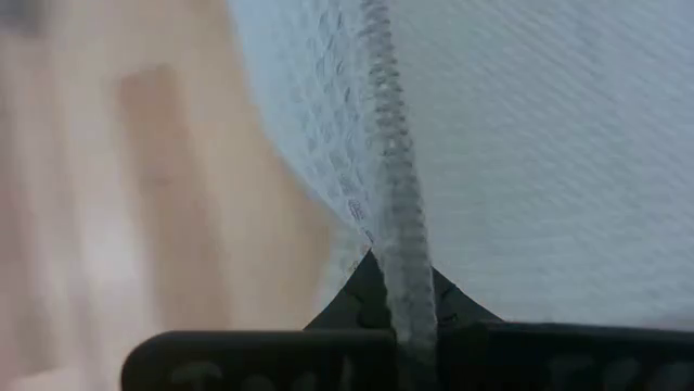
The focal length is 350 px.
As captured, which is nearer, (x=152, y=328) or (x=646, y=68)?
(x=646, y=68)

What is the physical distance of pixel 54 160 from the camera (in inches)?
7.16

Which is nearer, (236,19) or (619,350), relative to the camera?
(619,350)

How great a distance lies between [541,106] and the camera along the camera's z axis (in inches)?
5.94

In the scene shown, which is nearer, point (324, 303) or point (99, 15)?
point (324, 303)

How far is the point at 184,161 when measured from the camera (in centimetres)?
17.2

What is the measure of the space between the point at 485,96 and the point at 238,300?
0.478 ft

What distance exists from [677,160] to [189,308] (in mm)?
224

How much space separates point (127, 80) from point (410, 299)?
0.602ft

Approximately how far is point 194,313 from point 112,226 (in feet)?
0.203

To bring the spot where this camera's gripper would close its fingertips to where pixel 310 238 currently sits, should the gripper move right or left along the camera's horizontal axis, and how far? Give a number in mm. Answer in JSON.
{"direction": "left", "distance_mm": 28}

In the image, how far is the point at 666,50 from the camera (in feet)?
0.474

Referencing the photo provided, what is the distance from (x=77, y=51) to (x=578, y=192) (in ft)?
0.834

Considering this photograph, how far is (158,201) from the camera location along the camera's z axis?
0.566 feet

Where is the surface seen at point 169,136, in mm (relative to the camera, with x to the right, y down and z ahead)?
(-89, -30, 173)

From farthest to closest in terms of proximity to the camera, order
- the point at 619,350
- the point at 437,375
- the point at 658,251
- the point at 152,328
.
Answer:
the point at 152,328 > the point at 658,251 > the point at 437,375 > the point at 619,350

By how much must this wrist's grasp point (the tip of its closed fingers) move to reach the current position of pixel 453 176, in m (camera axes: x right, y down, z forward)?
(0.035, -0.028, 0.044)

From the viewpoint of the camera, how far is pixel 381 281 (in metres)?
0.078

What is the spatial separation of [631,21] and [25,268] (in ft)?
1.021

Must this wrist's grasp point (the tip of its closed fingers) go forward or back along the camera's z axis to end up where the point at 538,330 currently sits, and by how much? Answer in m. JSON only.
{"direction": "back", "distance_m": 0.073}

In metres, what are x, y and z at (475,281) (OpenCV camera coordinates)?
(0.054, 0.036, 0.150)

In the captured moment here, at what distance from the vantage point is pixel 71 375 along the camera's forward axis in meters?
0.175

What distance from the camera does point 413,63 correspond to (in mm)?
157

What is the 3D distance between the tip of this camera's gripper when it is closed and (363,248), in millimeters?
47

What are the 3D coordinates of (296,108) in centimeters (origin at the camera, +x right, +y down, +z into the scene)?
(-2.4, -4.1, 16.0)

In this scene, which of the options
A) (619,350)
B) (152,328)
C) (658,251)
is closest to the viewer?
(619,350)

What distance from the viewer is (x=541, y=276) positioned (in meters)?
0.147
